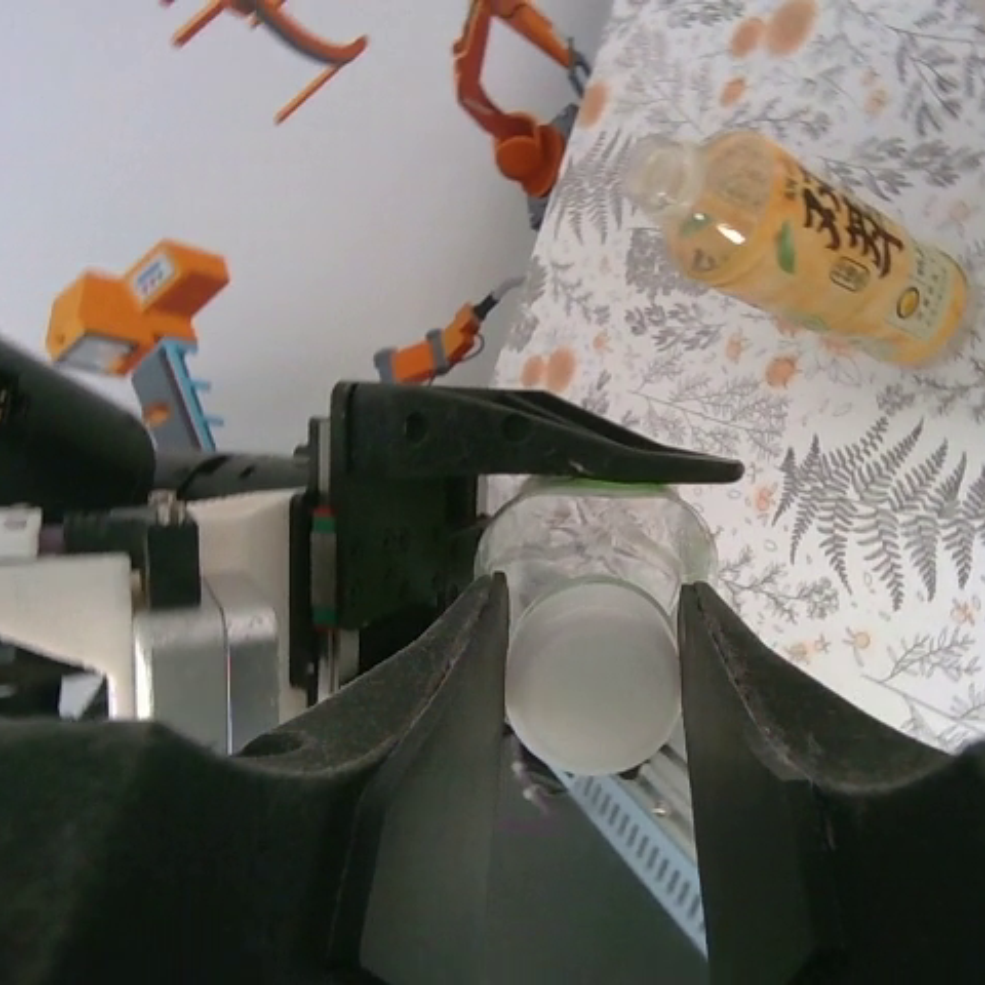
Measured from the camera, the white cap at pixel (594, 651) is 5.8 inches away.
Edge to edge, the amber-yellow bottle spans 2.2 inches.
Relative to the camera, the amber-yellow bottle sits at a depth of 12.3 inches.
